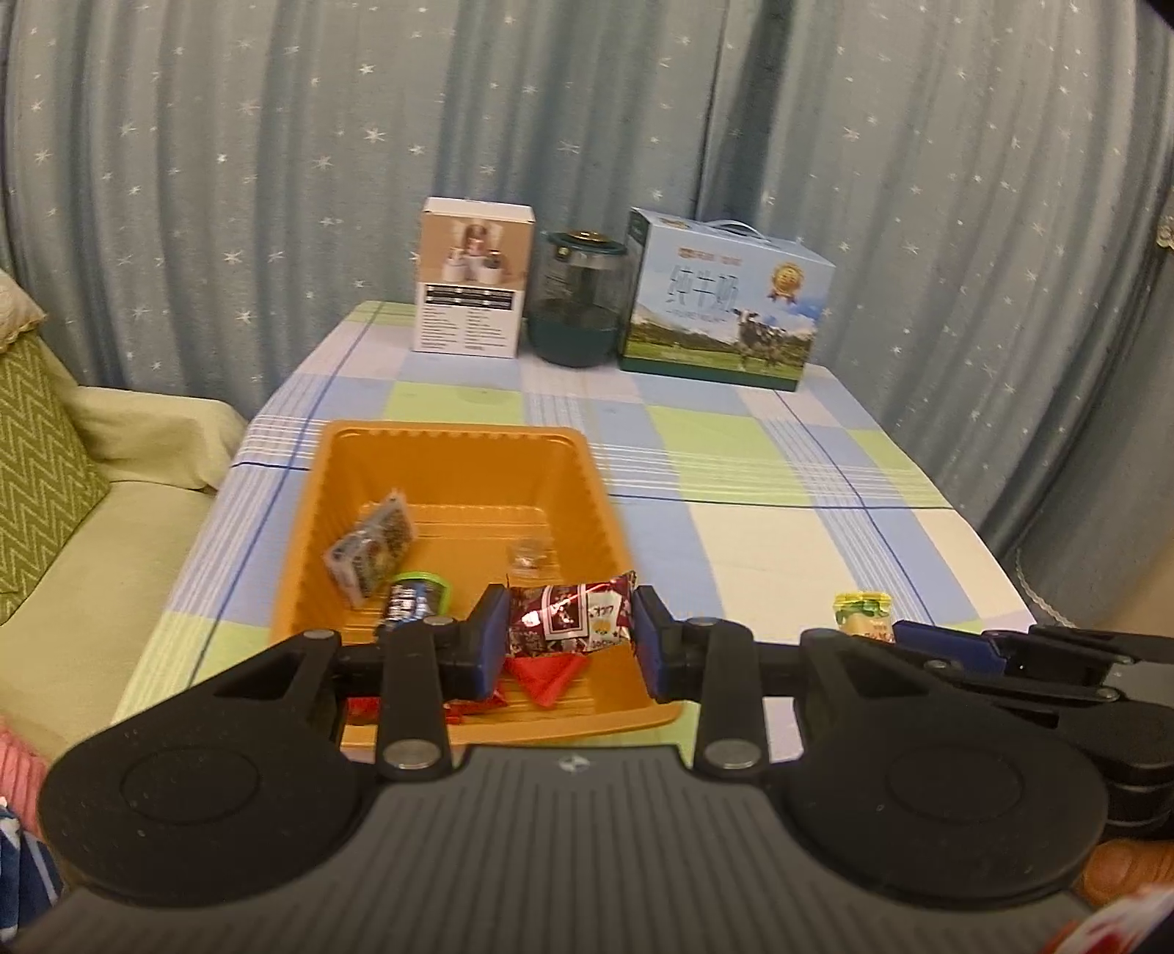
<question>If y coordinates were measured upward from the bottom edge of the photo, which of the dark red snack packet at (571, 615) or the cow would have the smaller y?</question>
<answer>the dark red snack packet</answer>
<question>If a robot sorting these two by position mixed up its rule and ordered them right-to-left instead of left-to-right, which comes first, the cow or the grey packet at (371, 547)?</question>
<answer>the cow</answer>
<question>To help a person at the camera spot the cow, should I tell them it's left or right of the dark red snack packet at (571, 615)?</question>
<answer>right</answer>
<question>Suppose the picture is rotated 270 degrees counterclockwise. Is the grey packet at (371, 547) then in the top or bottom half?</question>
<answer>top</answer>
<question>Which direction, left or right as seen in the image, should the yellow packet at (863, 615) be nudged to get it farther from the dark green jar?</question>
<answer>right</answer>
<question>Which would a lidar pulse from the camera bounce back from later: the cow or the yellow packet at (863, 615)?</question>
<answer>the cow</answer>
